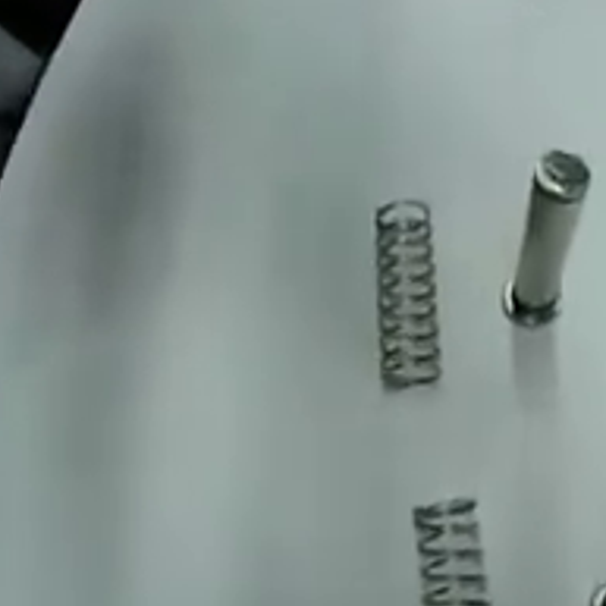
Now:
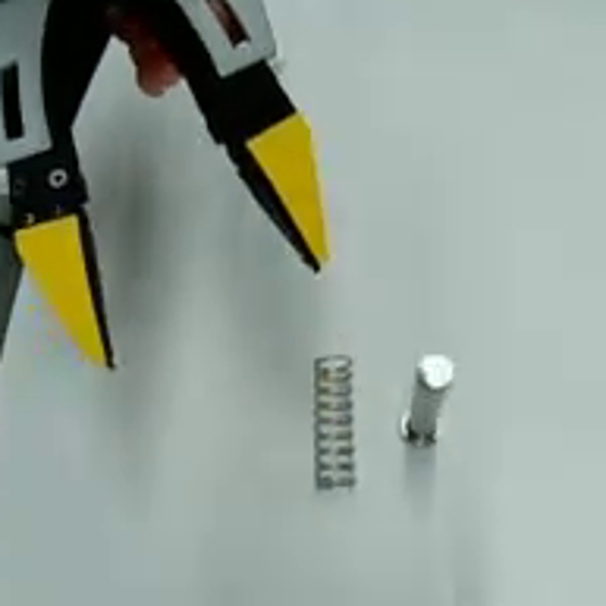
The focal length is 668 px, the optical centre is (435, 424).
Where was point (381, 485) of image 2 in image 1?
[478, 381]
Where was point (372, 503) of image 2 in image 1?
[465, 404]
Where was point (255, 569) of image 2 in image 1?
[297, 510]
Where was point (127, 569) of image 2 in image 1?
[116, 517]
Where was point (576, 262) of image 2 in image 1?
out of view
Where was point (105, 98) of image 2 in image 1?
out of view
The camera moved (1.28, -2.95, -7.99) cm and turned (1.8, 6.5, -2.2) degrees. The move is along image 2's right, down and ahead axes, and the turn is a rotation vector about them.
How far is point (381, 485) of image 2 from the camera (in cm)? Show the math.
Same point in image 1: (478, 381)
Lens distortion: small
Corrected for the turn = (478, 381) rotated by (-1.8, -6.5, 2.2) degrees = (403, 402)
Disparity in y = 402 − 485 = -83 px
Pixels from centre = 402 − 424 = -22 px
Depth = (focal length × move down − pixels from centre × move ahead) ÷ disparity = (668 × (-2.95) − (-22) × (-7.99)) ÷ (-83) = (-1970.6 − 175.78) ÷ (-83) = -2146.38 ÷ (-83) = 25.9 cm
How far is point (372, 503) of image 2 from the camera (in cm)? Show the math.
Same point in image 1: (465, 404)
Lens distortion: small
Corrected for the turn = (465, 404) rotated by (-1.8, -6.5, 2.2) degrees = (389, 425)
Disparity in y = 425 − 503 = -78 px
Pixels from centre = 425 − 424 = 1 px
Depth = (focal length × move down − pixels from centre × move ahead) ÷ disparity = (668 × (-2.95) − 1 × (-7.99)) ÷ (-78) = (-1970.6 − (-7.99)) ÷ (-78) = -1962.61 ÷ (-78) = 25.2 cm
